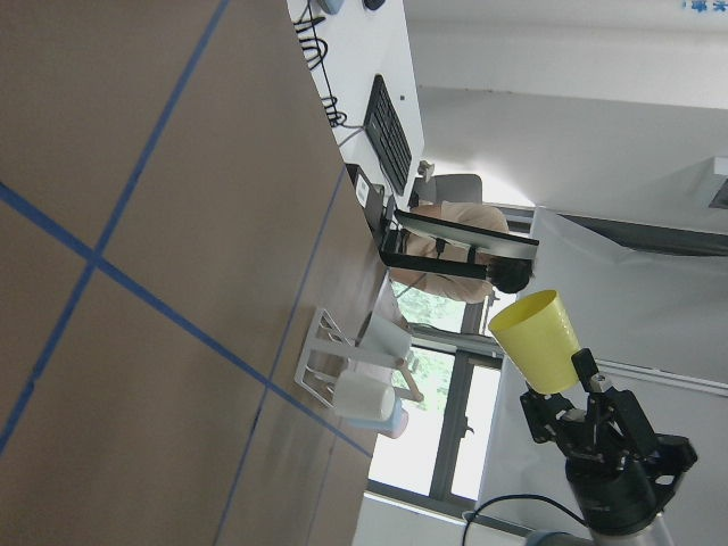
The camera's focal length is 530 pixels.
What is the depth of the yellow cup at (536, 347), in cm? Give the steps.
Actual span: about 7.4 cm
Opposite edges: (512, 359), (572, 331)
Span in the image = sqrt((572 - 512)^2 + (359 - 331)^2) = 66 px
Depth = focal length * actual span / span in the image = 530 * 7.4 / 66 = 59.4 cm
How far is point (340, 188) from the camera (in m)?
0.932
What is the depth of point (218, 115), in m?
0.562
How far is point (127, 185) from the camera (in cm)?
45.6
